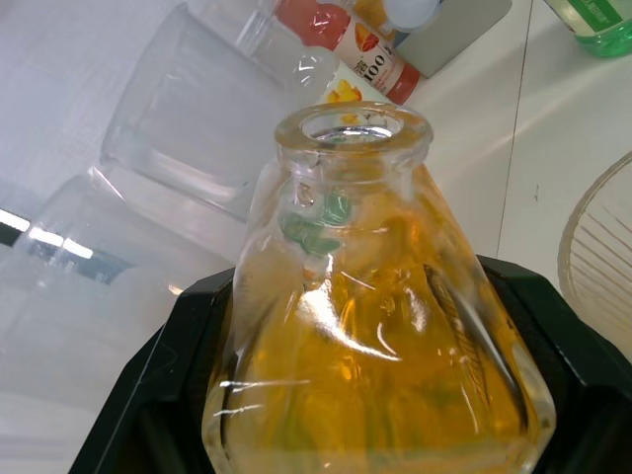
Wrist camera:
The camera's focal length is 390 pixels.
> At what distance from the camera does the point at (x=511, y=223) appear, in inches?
~9.9 inches
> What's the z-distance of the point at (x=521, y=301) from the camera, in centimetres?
~6.9 centimetres
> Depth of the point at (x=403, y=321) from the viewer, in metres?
~0.066 metres
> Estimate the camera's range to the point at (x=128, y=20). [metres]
~0.514 metres
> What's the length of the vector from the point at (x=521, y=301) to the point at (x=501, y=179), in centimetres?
~23.7 centimetres
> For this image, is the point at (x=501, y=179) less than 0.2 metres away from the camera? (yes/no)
no
